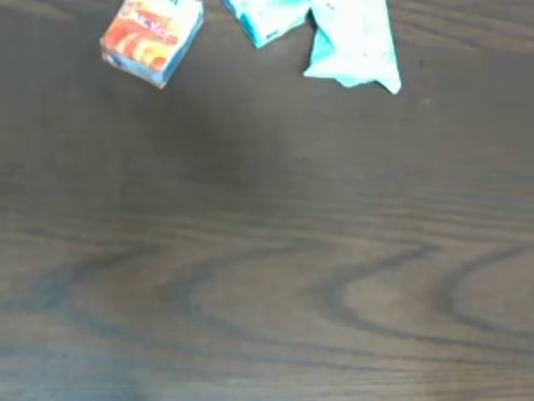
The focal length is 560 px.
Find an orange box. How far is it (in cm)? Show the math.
Location: (161, 16)
Edge pixels: (119, 11), (185, 49)
Apparent size = sqrt((185 - 119)^2 + (49 - 11)^2) = 76 px
Real size: about 5.5 cm
Distance = focal length * real size / apparent size = 560 * 5.5 / 76 = 40.5 cm
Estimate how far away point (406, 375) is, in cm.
42.6
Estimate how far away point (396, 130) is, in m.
0.468
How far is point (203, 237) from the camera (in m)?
0.419
